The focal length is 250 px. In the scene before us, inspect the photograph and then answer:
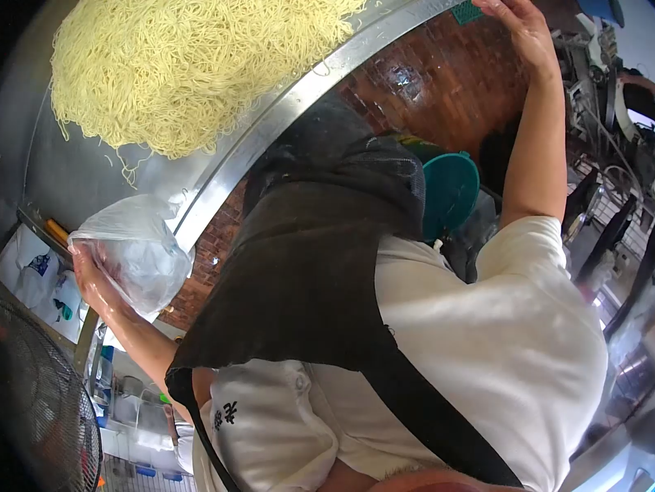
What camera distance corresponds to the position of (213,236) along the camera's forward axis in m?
0.507

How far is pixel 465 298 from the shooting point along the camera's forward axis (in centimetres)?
15.5

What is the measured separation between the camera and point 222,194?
0.478 metres

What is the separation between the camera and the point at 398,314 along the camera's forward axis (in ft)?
0.525

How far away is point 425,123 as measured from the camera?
130.7cm

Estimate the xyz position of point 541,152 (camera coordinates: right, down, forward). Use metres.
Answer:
(0.284, -0.129, 0.231)

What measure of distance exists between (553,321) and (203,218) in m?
0.578

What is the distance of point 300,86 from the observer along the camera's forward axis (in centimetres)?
38.9

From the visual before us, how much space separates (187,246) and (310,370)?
468 mm

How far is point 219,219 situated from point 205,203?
1.85 inches

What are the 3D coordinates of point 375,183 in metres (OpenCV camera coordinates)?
(0.073, -0.097, 0.375)

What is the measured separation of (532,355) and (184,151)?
1.900ft

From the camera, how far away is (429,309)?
0.158 meters

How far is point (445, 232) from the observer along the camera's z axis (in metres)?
1.150

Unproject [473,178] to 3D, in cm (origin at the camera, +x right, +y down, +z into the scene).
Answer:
(64.6, -30.5, 96.8)

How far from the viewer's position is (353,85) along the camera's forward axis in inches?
43.74
